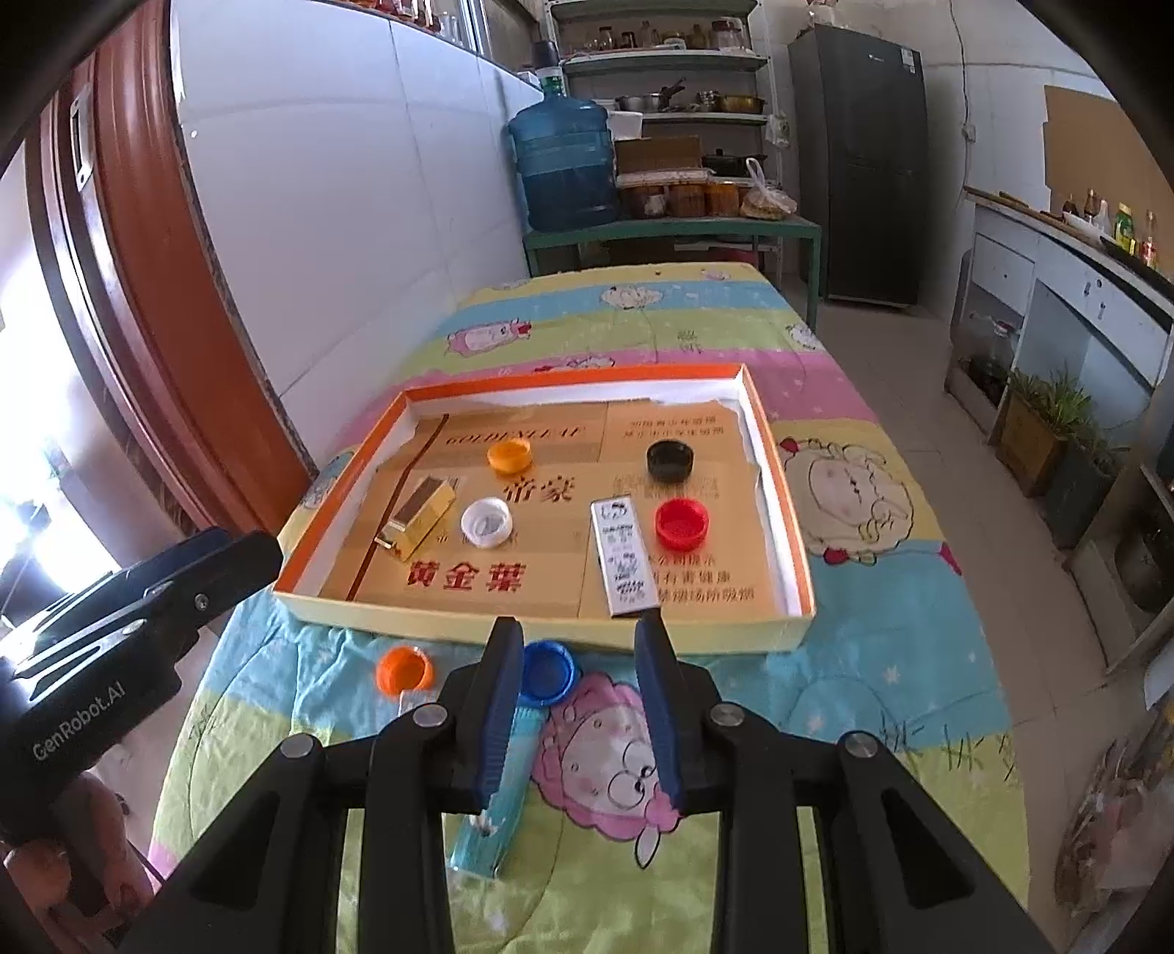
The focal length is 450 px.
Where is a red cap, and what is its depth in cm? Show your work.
Location: (682, 521)
Edges: (654, 524), (708, 524)
Size in pixels = 708 - 654 = 54 px
Actual size ≈ 3.1 cm
Depth = focal length · actual size / size in pixels = 450 · 3.1 / 54 = 25.8 cm
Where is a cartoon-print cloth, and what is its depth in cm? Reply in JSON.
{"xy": [605, 869], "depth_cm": 13.9}
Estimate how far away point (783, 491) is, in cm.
23.0
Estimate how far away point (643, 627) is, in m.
0.113
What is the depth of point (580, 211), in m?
1.016
